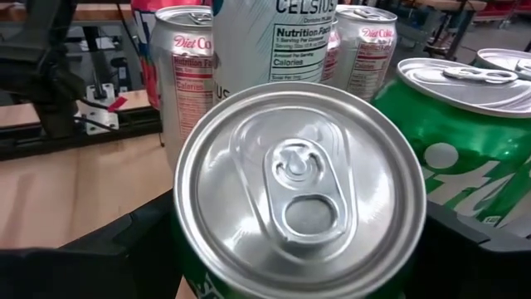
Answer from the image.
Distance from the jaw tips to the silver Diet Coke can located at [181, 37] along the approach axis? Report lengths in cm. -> 7.0
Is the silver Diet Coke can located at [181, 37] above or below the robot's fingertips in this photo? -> above
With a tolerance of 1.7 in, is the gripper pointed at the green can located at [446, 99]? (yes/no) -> no
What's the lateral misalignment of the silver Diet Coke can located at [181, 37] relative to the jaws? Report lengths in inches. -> left: 2.3
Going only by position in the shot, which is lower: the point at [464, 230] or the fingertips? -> the point at [464, 230]
